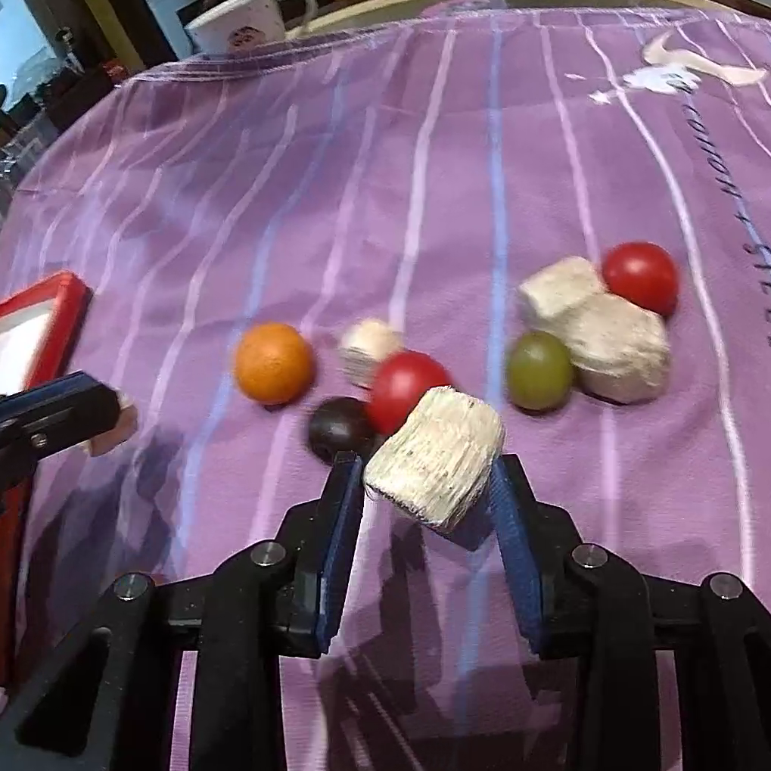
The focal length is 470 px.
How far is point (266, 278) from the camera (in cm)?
23.7
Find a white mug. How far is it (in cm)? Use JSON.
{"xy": [247, 19], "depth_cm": 36.3}
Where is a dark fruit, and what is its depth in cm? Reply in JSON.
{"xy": [339, 425], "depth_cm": 16.0}
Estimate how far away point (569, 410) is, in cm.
16.0
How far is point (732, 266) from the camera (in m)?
0.167
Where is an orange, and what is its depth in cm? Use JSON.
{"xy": [276, 364], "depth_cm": 17.8}
